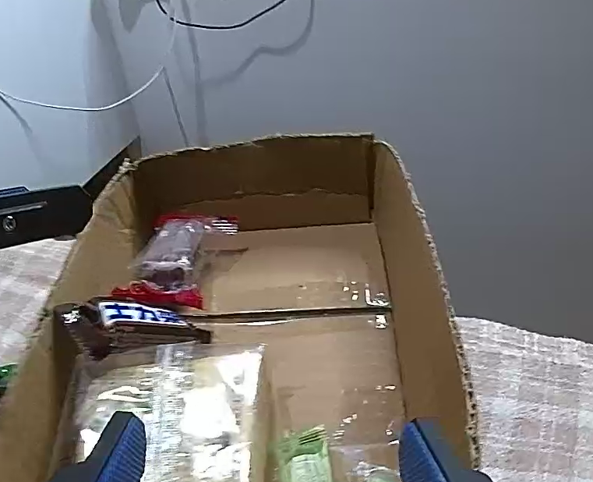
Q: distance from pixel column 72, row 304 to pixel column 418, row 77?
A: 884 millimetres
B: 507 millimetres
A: B: 507 millimetres
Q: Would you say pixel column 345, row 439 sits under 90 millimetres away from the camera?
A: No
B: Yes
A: A: No
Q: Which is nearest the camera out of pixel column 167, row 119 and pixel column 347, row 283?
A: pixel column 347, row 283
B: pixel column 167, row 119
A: A: pixel column 347, row 283
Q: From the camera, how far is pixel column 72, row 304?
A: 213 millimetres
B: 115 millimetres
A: A: 213 millimetres
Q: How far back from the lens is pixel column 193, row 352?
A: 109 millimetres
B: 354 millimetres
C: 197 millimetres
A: C: 197 millimetres
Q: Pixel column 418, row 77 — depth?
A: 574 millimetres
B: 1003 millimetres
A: A: 574 millimetres
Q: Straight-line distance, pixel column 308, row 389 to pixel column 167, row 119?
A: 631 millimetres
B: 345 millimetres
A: A: 631 millimetres
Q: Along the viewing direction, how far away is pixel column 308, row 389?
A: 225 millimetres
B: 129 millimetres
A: A: 225 millimetres
